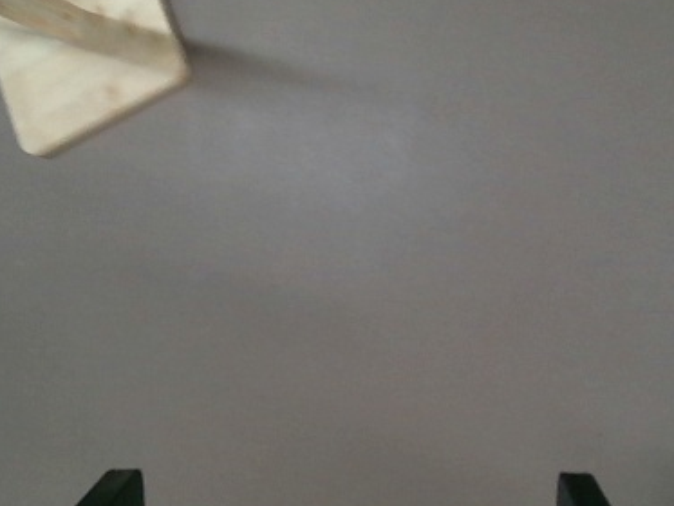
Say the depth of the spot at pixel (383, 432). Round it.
roughly 50 centimeters
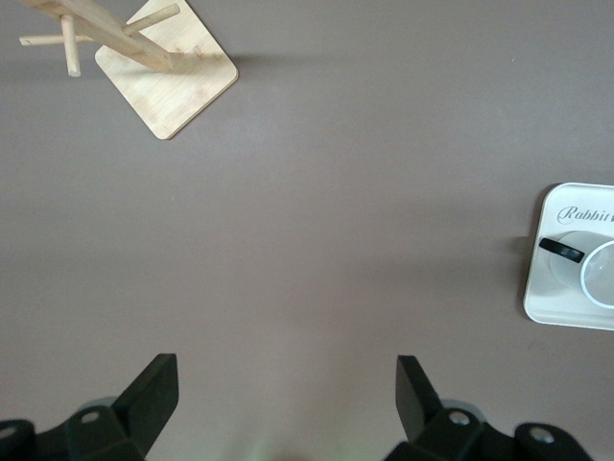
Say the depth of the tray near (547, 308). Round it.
roughly 58 centimeters
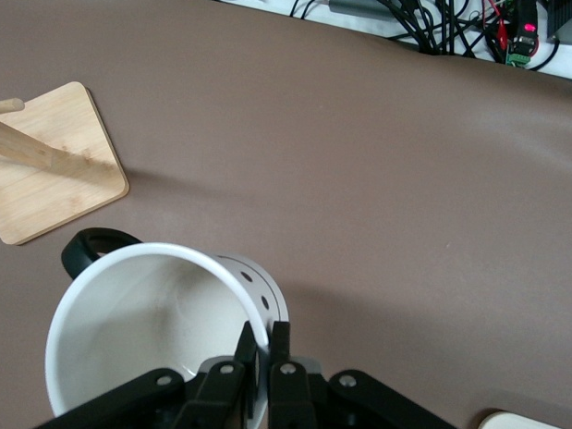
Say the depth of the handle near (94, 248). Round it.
roughly 18 centimeters
